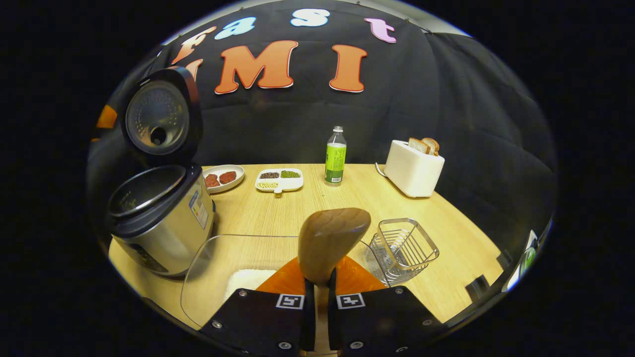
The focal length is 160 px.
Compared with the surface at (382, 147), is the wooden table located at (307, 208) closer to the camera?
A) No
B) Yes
B

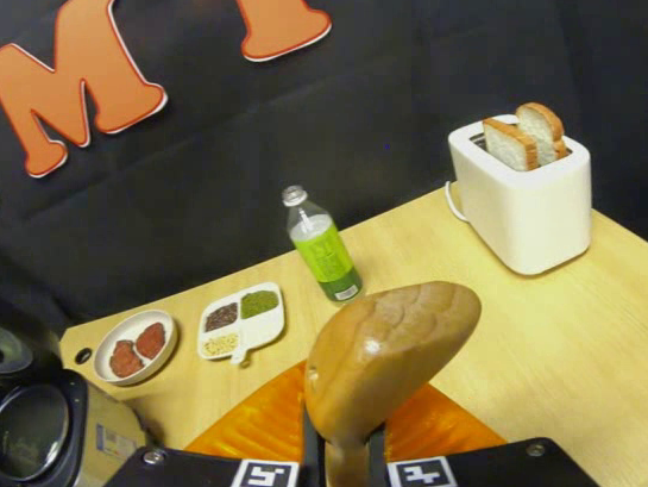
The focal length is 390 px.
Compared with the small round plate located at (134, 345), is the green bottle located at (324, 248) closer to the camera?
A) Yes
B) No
A

